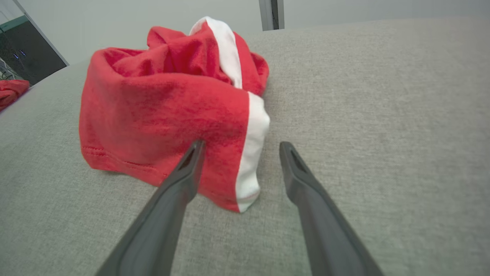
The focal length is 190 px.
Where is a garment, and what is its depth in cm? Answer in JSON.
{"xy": [170, 95], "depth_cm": 9.9}
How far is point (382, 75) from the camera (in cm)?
17.0
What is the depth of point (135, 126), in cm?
11.1
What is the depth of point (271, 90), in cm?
18.6
